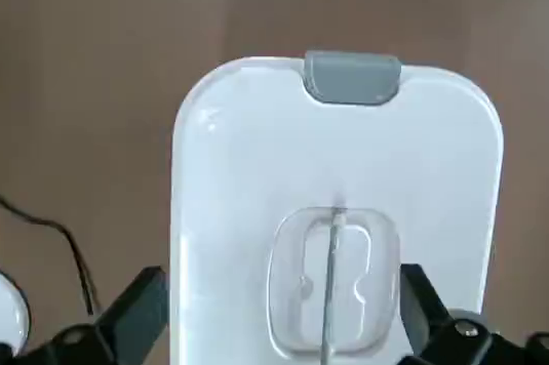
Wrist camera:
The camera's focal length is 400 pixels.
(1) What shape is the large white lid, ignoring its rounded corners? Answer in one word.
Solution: Rectangular
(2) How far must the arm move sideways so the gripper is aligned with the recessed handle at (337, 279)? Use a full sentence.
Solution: With respect to the gripper tips, the lateral displacement of the recessed handle at (337, 279) is 29 mm right.
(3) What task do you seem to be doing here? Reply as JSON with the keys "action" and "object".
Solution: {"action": "reach for and grip", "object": "handle on the white lid"}
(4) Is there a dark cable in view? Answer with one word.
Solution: Yes
